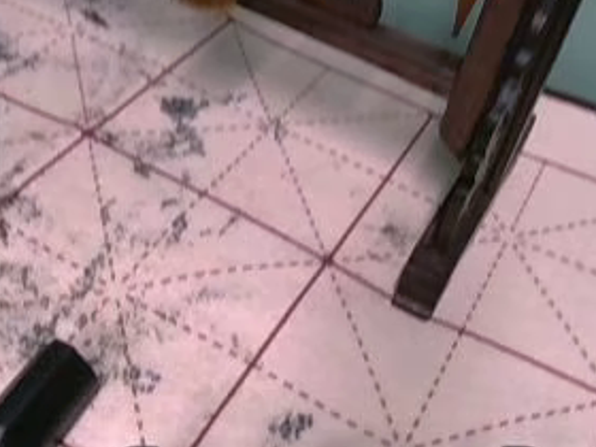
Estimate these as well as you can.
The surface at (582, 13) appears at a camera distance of 35.2 centimeters.
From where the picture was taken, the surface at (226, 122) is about 32.2 centimeters away.
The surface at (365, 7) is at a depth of 27.1 centimeters.
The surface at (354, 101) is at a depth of 34.4 centimeters.
